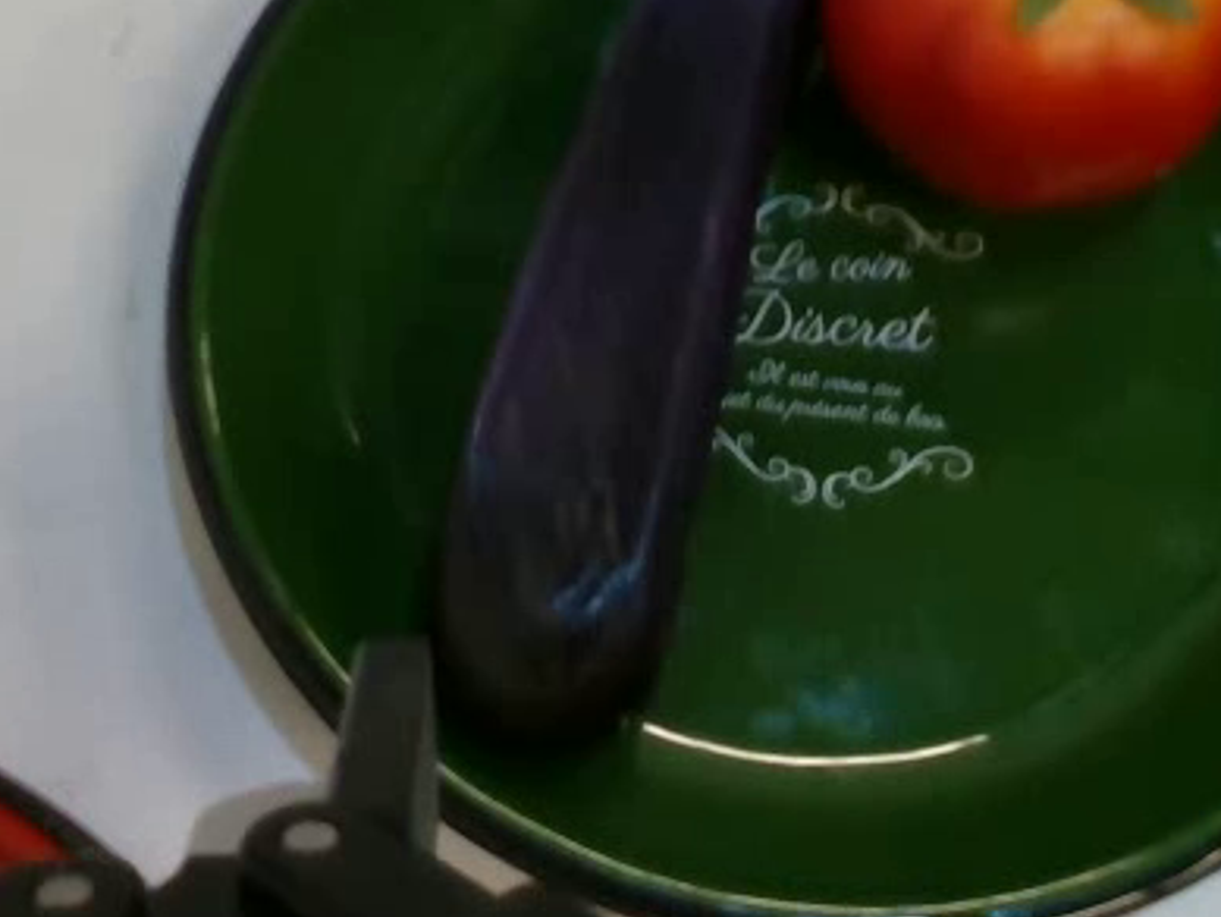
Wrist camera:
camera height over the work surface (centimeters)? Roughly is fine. 32
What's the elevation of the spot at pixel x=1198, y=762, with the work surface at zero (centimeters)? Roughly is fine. 2
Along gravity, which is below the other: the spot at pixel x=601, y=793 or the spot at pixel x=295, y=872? spot at pixel x=601, y=793
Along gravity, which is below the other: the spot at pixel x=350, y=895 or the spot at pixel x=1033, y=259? spot at pixel x=1033, y=259
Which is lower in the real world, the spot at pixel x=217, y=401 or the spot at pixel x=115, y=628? spot at pixel x=115, y=628
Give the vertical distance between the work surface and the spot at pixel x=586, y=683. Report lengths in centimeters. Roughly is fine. 3
